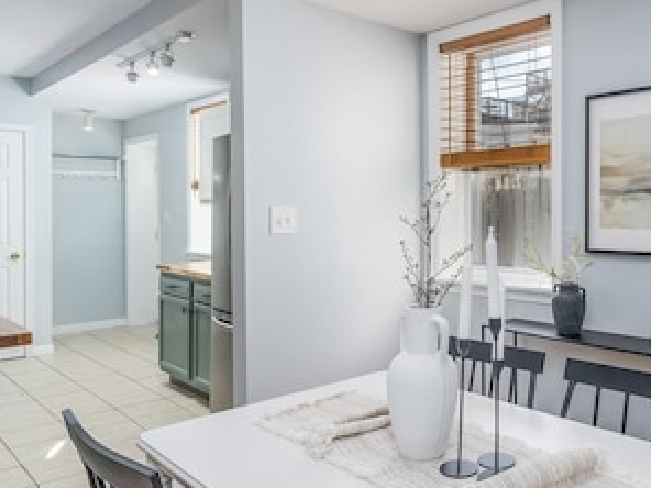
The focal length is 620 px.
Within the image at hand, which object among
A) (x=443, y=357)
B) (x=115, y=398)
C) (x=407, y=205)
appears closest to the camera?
(x=443, y=357)

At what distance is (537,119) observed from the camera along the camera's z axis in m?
2.90

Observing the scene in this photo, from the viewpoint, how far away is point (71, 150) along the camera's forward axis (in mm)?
7208

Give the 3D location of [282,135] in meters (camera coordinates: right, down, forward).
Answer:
(-0.17, -0.51, 2.93)

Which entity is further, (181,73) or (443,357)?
(181,73)

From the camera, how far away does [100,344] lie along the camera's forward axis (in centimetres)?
666

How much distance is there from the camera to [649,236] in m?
2.32

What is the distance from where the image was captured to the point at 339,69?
3.11 meters

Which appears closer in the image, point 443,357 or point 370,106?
point 443,357

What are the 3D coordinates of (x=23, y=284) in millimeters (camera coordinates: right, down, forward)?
(-2515, 329, 6141)

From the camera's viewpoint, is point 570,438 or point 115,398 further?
point 115,398

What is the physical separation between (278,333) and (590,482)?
6.02ft

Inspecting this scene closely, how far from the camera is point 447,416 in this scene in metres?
1.44

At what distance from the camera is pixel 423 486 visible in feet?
4.35

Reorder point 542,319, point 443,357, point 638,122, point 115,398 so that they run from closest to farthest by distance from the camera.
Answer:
point 443,357, point 638,122, point 542,319, point 115,398

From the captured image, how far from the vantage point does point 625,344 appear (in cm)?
229

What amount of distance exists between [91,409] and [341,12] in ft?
10.1

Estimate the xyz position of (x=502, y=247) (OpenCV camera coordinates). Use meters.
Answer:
(0.96, 0.02, 3.22)

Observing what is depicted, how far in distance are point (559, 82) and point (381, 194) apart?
1110 mm

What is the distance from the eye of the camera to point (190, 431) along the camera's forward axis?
1824mm

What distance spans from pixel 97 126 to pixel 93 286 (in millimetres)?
1729

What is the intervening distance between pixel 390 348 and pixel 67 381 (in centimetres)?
301

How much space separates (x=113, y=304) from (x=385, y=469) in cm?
649
